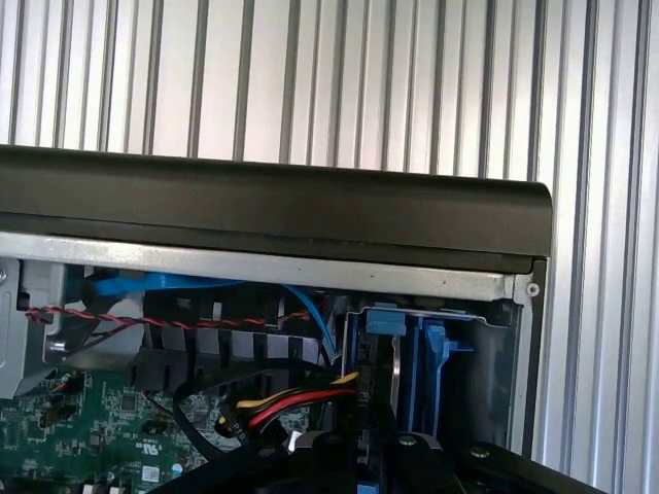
Question: For this photo, is point (136, 427) or point (291, 182) closer to the camera?
Answer: Point (291, 182).

Question: Tell me the distance from the camera to point (492, 375). Roughly is fine.
Answer: 0.19 m.

Question: Point (536, 242) — depth? Roughly is fine.
Answer: 0.15 m.

Question: Could you check if point (651, 214) is closer to the camera than 0.46 m? (Y/N)
Answer: Y.

Question: How much distance separates the camera from point (88, 387)? Roughly is fine.
Answer: 0.32 m.

Question: What's the depth to point (370, 378)? Roughly is fine.
Answer: 0.18 m.

